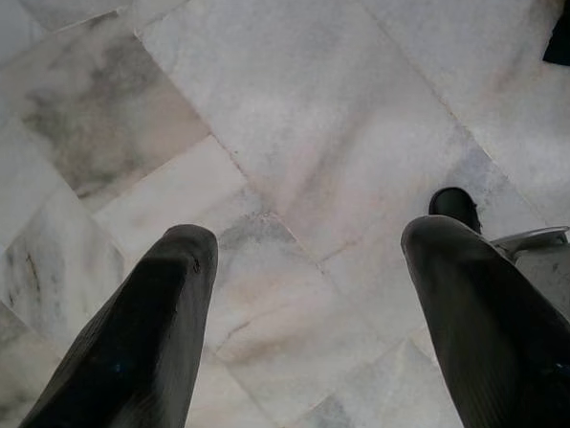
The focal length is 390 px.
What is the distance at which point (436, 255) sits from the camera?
0.282ft

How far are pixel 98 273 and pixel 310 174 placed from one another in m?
0.471

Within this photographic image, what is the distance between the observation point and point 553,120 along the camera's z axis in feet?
1.841

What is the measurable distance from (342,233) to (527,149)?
30.1 centimetres

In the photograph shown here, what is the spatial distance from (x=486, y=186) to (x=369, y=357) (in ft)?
1.102

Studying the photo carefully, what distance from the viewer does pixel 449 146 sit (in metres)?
0.592

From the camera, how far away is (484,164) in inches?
23.03

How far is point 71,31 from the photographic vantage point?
72.7 cm

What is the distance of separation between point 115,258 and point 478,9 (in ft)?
2.456

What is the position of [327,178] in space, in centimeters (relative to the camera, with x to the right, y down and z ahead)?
(7.0, -5.8, 63.7)

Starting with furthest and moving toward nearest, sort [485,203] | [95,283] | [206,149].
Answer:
1. [95,283]
2. [206,149]
3. [485,203]

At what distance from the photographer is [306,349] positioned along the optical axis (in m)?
0.680

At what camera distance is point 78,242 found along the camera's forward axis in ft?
2.553

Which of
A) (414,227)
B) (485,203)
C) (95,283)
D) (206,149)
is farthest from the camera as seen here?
(95,283)

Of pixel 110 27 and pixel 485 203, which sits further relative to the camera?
pixel 110 27

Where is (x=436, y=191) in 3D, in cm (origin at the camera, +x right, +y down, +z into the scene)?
(23.6, -3.4, 60.1)

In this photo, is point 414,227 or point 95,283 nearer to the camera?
point 414,227

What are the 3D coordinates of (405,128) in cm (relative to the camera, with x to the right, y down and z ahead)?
(18.8, -13.2, 60.2)

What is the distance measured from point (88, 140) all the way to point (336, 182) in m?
0.478

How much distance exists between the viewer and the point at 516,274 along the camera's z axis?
7.0cm

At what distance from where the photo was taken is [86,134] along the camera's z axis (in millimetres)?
742

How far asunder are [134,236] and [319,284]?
363mm
